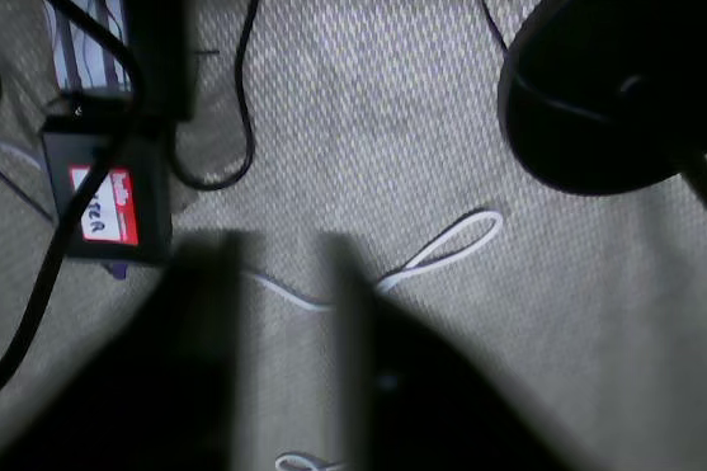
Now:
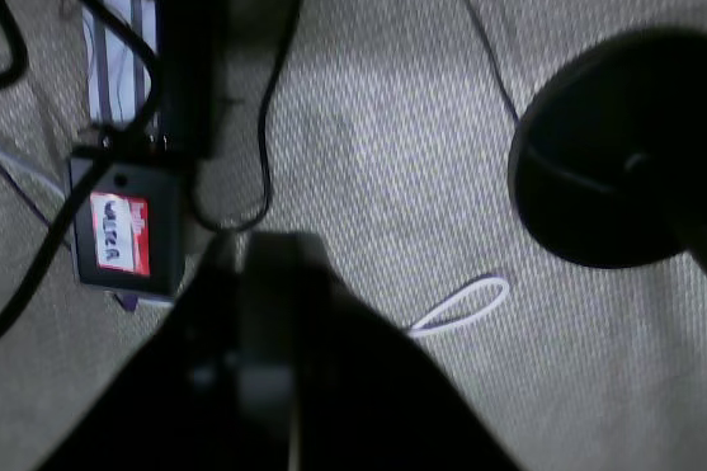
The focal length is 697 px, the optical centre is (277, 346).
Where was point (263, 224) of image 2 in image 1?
[248, 176]
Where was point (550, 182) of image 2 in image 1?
[542, 113]
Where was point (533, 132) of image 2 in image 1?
[523, 62]
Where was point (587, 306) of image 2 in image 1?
[581, 231]
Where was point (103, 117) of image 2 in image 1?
[72, 84]
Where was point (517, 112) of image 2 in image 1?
[505, 40]
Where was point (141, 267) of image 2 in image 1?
[129, 236]
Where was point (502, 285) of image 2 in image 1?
[495, 217]
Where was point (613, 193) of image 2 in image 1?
[607, 118]
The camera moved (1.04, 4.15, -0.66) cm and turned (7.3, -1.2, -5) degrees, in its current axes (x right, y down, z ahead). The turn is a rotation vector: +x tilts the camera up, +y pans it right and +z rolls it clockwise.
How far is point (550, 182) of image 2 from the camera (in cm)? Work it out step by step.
In image 1: (542, 113)
Lens distortion: small
Without the rotation = (542, 113) rotated by (-7.3, 1.2, 5) degrees = (565, 230)
Shift in y = 230 - 182 = 48 px
Pixels from centre = 230 - 346 = -116 px
Depth = (focal length * move down - pixels from centre * move ahead) / shift = (697 * 4.15 - (-116) * (-0.66)) / 48 = (2892.55 - 76.56) / 48 = 2815.99 / 48 = 58.7 cm
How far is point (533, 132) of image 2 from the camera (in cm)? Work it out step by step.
In image 1: (523, 62)
Lens distortion: small
Without the rotation = (523, 62) rotated by (-7.3, 1.2, 5) degrees = (549, 181)
Shift in y = 181 - 132 = 49 px
Pixels from centre = 181 - 346 = -165 px
Depth = (focal length * move down - pixels from centre * move ahead) / shift = (697 * 4.15 - (-165) * (-0.66)) / 49 = (2892.55 - 108.9) / 49 = 2783.65 / 49 = 56.8 cm
